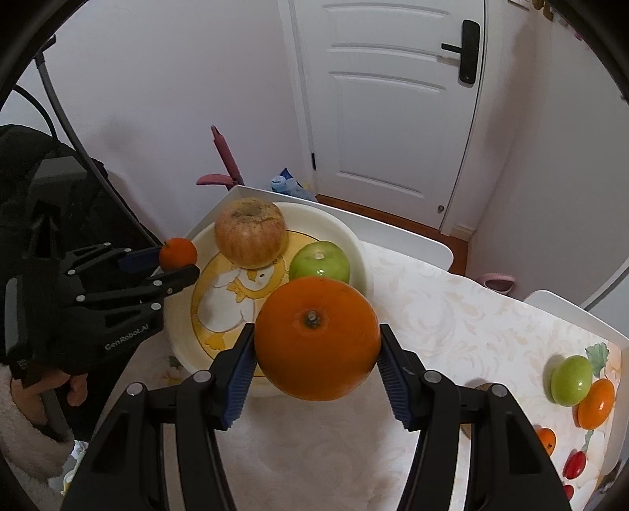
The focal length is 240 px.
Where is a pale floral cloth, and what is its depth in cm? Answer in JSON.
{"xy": [291, 453], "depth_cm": 15.0}
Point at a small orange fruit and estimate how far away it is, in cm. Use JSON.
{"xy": [177, 252], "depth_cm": 18.2}
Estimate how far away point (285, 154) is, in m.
1.09
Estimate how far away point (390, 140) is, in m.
0.94
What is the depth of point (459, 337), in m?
0.19
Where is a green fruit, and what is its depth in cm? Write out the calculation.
Position in the image: (319, 258)
Edges: (292, 260), (349, 262)
Size in pixels = sqrt((349 - 292)^2 + (262 - 260)^2) = 57 px
Real size: about 4.6 cm
Depth = focal length * real size / size in pixels = 240 * 4.6 / 57 = 19.4 cm
